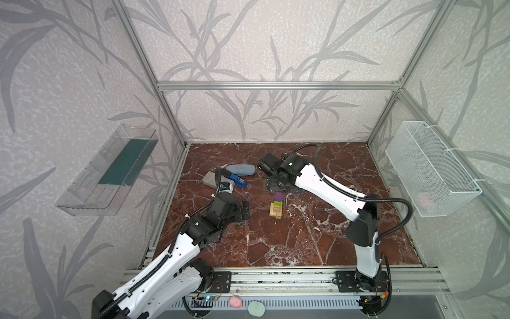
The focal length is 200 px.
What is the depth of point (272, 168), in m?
0.606
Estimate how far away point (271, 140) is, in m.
1.283
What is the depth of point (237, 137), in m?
1.262
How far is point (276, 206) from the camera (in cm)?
86.8
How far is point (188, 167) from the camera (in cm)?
112.2
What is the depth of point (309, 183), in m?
0.535
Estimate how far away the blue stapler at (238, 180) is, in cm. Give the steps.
True span ≈ 10.3 cm
Edge pixels: (231, 173), (245, 187)
Span in pixels = √((245 - 231)² + (187 - 173)²) = 20 px
Distance = focal length × true span / span in pixels = 200 × 10.3 / 20 = 103.0 cm
